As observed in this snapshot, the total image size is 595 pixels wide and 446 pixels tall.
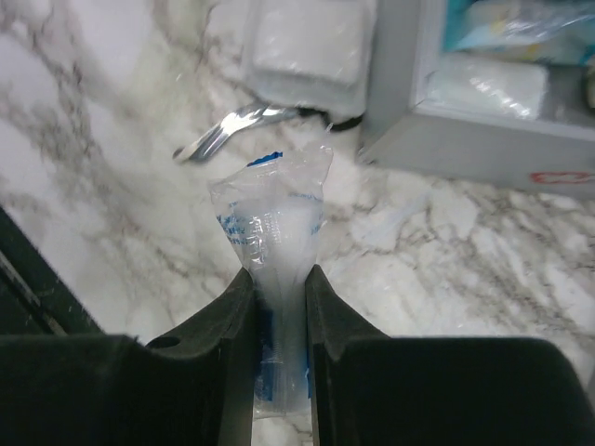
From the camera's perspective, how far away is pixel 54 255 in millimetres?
261

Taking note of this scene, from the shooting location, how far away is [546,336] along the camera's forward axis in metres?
0.28

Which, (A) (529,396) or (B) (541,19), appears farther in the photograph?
(B) (541,19)

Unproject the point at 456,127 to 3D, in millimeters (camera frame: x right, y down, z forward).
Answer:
(74, -46, 172)

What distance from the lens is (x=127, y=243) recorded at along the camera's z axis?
0.26 m

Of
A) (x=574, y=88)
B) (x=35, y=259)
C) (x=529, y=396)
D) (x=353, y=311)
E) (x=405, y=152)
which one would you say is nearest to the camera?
(x=529, y=396)

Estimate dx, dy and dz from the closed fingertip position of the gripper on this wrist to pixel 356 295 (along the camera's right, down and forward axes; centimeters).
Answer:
(4.8, 3.3, 12.4)

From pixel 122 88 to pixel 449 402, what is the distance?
302 mm

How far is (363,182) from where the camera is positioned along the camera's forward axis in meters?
0.28

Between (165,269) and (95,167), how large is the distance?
91 millimetres

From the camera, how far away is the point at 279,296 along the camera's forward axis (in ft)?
0.40

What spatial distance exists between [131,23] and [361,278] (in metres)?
0.26

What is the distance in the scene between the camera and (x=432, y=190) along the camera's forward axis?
0.918 feet

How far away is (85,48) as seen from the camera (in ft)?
0.88

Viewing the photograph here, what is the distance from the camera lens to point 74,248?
262 millimetres

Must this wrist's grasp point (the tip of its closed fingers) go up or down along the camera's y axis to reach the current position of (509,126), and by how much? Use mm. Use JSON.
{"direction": "up", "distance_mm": 64}

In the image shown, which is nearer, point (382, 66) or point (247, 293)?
point (247, 293)

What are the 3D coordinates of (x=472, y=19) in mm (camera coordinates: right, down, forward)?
(115, -137, 240)

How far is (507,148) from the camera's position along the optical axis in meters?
0.19

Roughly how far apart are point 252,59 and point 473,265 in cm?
23.1

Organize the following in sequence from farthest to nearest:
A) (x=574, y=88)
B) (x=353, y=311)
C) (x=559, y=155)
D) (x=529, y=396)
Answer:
(x=574, y=88)
(x=559, y=155)
(x=353, y=311)
(x=529, y=396)

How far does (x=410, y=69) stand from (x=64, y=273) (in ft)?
0.86

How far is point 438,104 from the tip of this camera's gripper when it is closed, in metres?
0.10

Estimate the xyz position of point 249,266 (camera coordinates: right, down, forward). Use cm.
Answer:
(-1.7, 1.4, 12.4)

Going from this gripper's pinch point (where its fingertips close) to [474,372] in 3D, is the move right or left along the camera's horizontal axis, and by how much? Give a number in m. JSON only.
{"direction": "right", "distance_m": 0.021}

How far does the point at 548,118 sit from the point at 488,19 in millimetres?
96

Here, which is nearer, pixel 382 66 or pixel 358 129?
pixel 382 66
